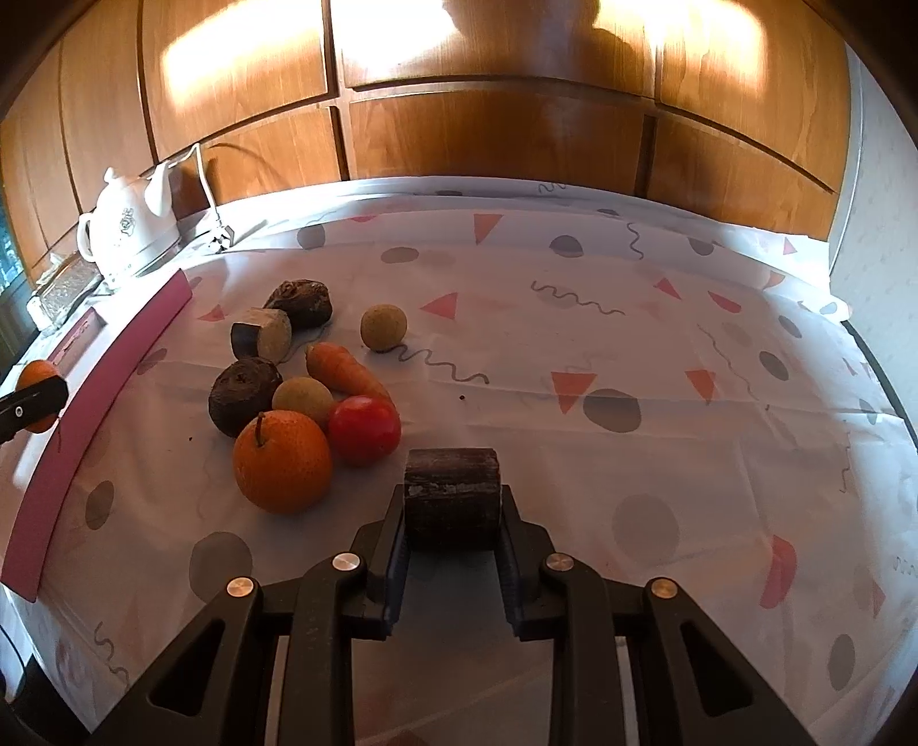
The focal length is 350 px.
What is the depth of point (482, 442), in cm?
14.9
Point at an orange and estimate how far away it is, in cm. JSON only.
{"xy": [281, 454], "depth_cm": 10.9}
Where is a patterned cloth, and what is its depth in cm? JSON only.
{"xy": [674, 397], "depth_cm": 16.2}
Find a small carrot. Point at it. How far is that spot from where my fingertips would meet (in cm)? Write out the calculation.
Where the fingertips would meet: at (453, 498), depth ≈ 12.9 cm
Small carrot: at (333, 366), depth ≈ 16.4 cm
Forward = object depth − fingertip depth = 16.4 − 12.9 = 3.5 cm
Right of the fingertips ≈ -5.8 cm
Down from the fingertips ≈ -5.3 cm
Straight-line distance = √(forward² + right² + down²) = √(3.5² + (-5.8)² + (-5.3)²) = 8.6 cm
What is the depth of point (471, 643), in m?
0.093
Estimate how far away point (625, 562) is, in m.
0.108
